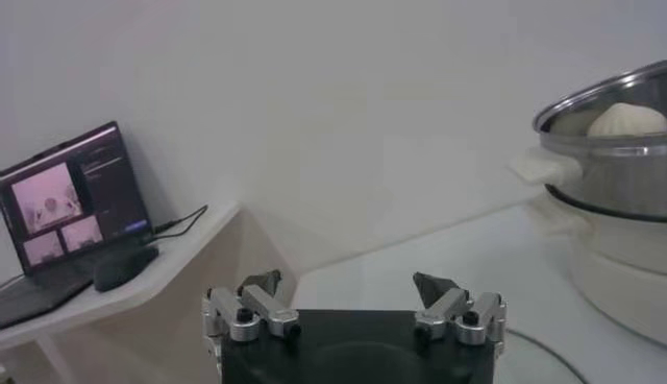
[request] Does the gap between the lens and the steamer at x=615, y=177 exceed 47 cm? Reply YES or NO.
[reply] NO
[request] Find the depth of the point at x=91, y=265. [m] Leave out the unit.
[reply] 0.630
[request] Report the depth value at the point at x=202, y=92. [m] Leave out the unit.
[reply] 0.677
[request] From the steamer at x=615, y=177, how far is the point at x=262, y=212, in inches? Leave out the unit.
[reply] 23.8
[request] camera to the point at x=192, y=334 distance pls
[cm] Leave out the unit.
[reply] 85.6
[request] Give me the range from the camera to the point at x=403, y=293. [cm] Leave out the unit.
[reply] 56.2
